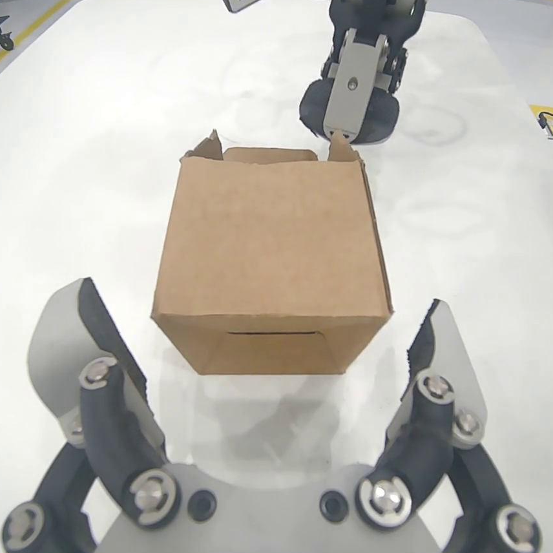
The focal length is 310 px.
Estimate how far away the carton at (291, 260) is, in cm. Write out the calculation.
Physical size ≈ 8.1 cm
Opposite edges: (160, 260), (384, 260)
Size in the image = 384 - 160 = 224 px
Depth = focal length · physical size / size in the image = 310 · 8.1 / 224 = 11.2 cm
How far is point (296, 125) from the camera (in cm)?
28.1
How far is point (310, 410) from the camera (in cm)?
16.1
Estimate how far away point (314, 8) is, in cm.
41.4
